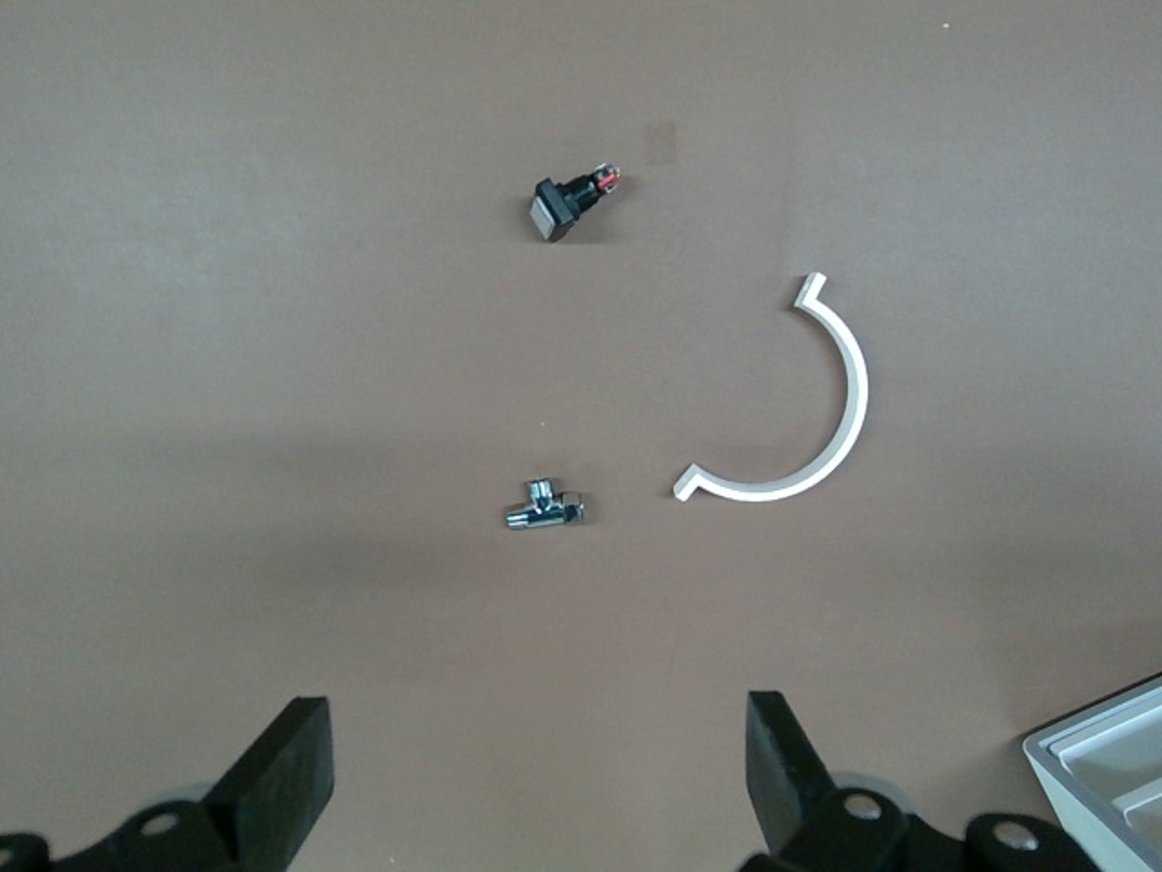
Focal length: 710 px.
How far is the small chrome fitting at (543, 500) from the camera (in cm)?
55.9
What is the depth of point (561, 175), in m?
0.509
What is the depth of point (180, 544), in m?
0.565
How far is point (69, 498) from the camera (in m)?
0.559
